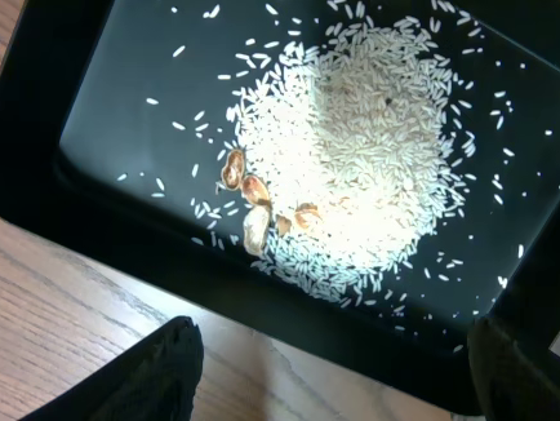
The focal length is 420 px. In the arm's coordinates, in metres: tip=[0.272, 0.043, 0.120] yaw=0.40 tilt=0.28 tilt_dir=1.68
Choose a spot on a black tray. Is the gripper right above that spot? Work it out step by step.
Black tray: pixel (49, 163)
Spot straight below the gripper: (311, 208)
Gap right in the image ≈ -0.130 m
Gap up in the image ≈ 0.024 m
Image right, in the arm's axes = (cos(yaw), sin(yaw)) = (cos(0.40), sin(0.40)) = (0.921, 0.389)
Image up, in the arm's axes = (-sin(yaw), cos(yaw)) = (-0.389, 0.921)
Move = gap right · image right + gap up · image up = -0.130 · (0.921, 0.389) + 0.024 · (-0.389, 0.921) = (-0.129, -0.028) m
New position = tip + move = (0.272, 0.043) + (-0.129, -0.028) = (0.143, 0.015) m
Distance to move = √((-0.129)² + (-0.028)²) = 0.132 m
Lined up (within 0.02 m)? 0.132 ≥ 0.02, so no
